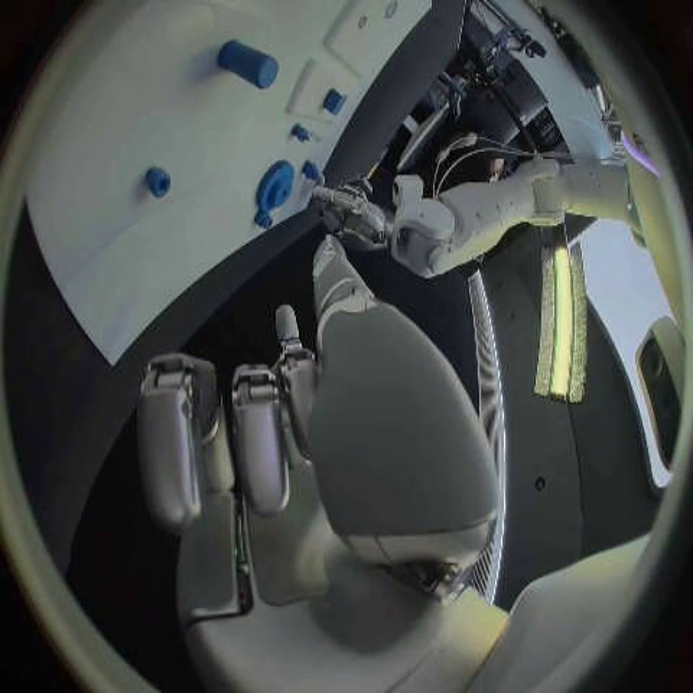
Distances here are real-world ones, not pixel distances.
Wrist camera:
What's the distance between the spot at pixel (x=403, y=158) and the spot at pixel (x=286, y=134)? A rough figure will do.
157 cm
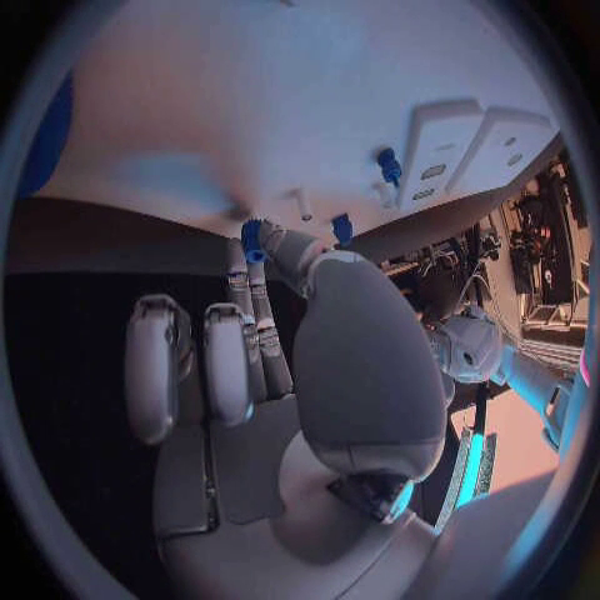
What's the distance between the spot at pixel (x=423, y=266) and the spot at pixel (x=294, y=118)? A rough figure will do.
154 cm
